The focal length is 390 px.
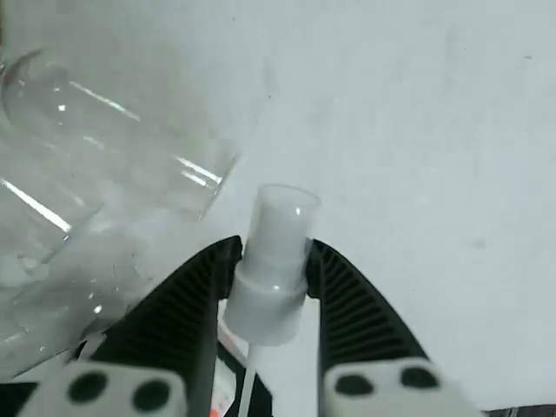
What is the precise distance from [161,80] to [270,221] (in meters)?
0.108

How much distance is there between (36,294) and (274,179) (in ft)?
0.524

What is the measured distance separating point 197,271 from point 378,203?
0.431ft

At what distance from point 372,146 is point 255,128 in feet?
0.203

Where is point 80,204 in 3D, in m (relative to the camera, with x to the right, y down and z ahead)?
(-0.113, -0.002, 0.215)

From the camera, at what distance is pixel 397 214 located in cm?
22.1

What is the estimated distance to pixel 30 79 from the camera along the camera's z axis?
0.628 ft

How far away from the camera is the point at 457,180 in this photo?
0.214 metres

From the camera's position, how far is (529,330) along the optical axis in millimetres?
251

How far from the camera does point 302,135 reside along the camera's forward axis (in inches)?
8.01

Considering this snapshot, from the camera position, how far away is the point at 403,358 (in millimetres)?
84

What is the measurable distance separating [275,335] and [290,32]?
13.6 cm

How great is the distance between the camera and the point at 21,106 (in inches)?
7.73

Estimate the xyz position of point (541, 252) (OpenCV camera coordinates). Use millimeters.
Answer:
(150, 26, 231)

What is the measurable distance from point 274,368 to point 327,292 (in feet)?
0.542

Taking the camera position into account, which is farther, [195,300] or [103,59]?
[103,59]

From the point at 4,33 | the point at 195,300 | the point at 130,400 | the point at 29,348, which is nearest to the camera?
the point at 130,400

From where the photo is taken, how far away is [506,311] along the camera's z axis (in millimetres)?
246

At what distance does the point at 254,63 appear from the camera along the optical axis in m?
0.190

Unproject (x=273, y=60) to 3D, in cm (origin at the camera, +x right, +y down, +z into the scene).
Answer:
(-0.7, -7.2, 18.9)

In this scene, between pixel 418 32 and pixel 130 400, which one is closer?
pixel 130 400

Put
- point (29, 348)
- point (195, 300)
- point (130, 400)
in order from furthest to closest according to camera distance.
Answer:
point (29, 348), point (195, 300), point (130, 400)

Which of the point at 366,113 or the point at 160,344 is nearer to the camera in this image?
the point at 160,344
